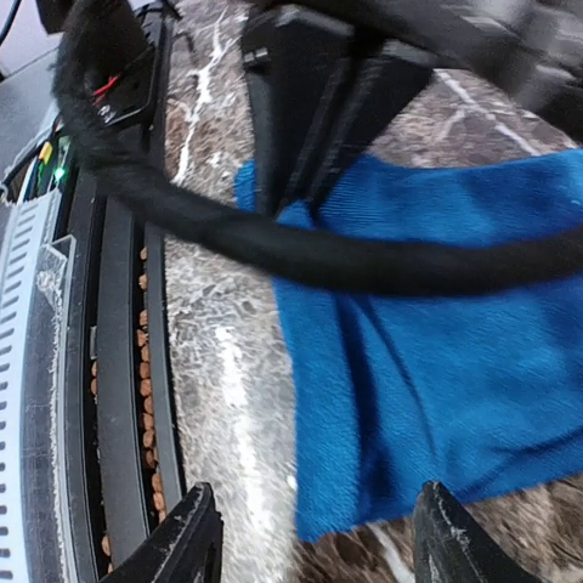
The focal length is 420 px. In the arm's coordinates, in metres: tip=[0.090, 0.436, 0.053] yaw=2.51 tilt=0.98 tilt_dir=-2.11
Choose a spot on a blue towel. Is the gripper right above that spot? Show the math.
Blue towel: pixel (509, 391)
Where the gripper would land: (332, 505)
Error right in the picture ≈ 0.062 m
Error up in the picture ≈ 0.033 m
Picture right, in the arm's axes = (cos(yaw), sin(yaw)) = (cos(2.51), sin(2.51)) = (-0.807, 0.590)
Picture up, in the arm's axes = (-sin(yaw), cos(yaw)) = (-0.590, -0.807)
Move = error right × picture right + error up × picture up = 0.062 × (-0.807, 0.590) + 0.033 × (-0.590, -0.807) = (-0.070, 0.010) m
Target = tip + move = (0.090, 0.436) + (-0.070, 0.010) = (0.020, 0.446) m
Distance to move = √((-0.070)² + 0.010²) = 0.071 m
Lined up (within 0.02 m)? 0.071 ≥ 0.02, so no
